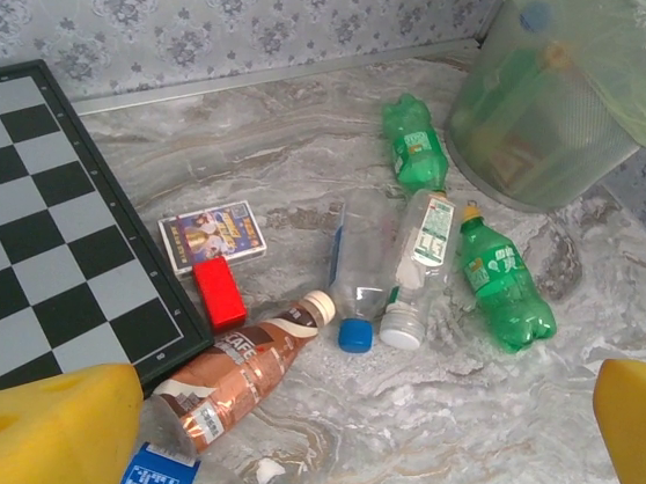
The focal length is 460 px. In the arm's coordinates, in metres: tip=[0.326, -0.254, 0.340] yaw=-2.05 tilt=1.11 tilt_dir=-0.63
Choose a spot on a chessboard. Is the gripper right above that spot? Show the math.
Chessboard: at (64, 228)
Spot straight below the gripper: below the picture
Gap right in the picture ≈ -0.184 m
Gap up in the picture ≈ 0.189 m
Picture right, in the arm's axes = (cos(yaw), sin(yaw)) = (cos(-2.05), sin(-2.05)) = (-0.461, -0.887)
Picture up, in the arm's axes = (-sin(yaw), cos(yaw)) = (0.887, -0.461)
Move = gap right × picture right + gap up × picture up = -0.184 × (-0.461, -0.887) + 0.189 × (0.887, -0.461) = (0.252, 0.076) m
Target = tip + move = (0.326, -0.254) + (0.252, 0.076) = (0.578, -0.178) m
Distance to move = √(0.252² + 0.076²) = 0.263 m
Lined up (within 0.02 m)? 0.263 ≥ 0.02, so no
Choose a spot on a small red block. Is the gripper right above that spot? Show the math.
Small red block: at (220, 292)
Spot straight below the gripper: below the picture
Gap right in the picture ≈ -0.049 m
Gap up in the picture ≈ 0.156 m
Picture right, in the arm's axes = (cos(yaw), sin(yaw)) = (cos(-2.05), sin(-2.05)) = (-0.461, -0.887)
Picture up, in the arm's axes = (-sin(yaw), cos(yaw)) = (0.887, -0.461)
Move = gap right × picture right + gap up × picture up = -0.049 × (-0.461, -0.887) + 0.156 × (0.887, -0.461) = (0.161, -0.028) m
Target = tip + move = (0.326, -0.254) + (0.161, -0.028) = (0.487, -0.282) m
Distance to move = √(0.161² + (-0.028)²) = 0.163 m
Lined up (within 0.02 m)? 0.163 ≥ 0.02, so no
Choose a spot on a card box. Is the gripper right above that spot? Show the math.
Card box: at (212, 234)
Spot straight below the gripper: below the picture
Gap right in the picture ≈ -0.068 m
Gap up in the picture ≈ 0.219 m
Picture right, in the arm's axes = (cos(yaw), sin(yaw)) = (cos(-2.05), sin(-2.05)) = (-0.461, -0.887)
Picture up, in the arm's axes = (-sin(yaw), cos(yaw)) = (0.887, -0.461)
Move = gap right × picture right + gap up × picture up = -0.068 × (-0.461, -0.887) + 0.219 × (0.887, -0.461) = (0.226, -0.041) m
Target = tip + move = (0.326, -0.254) + (0.226, -0.041) = (0.552, -0.295) m
Distance to move = √(0.226² + (-0.041)²) = 0.230 m
Lined up (within 0.02 m)? 0.230 ≥ 0.02, so no
